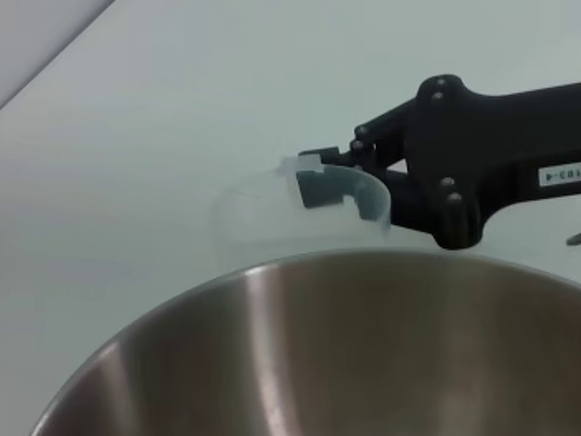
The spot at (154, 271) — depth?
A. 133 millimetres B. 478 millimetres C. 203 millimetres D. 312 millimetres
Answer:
B
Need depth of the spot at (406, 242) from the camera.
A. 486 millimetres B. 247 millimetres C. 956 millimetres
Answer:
A
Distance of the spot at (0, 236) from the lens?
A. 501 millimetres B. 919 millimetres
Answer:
A
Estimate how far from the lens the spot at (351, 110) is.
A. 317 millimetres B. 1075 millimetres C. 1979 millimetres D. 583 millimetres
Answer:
D
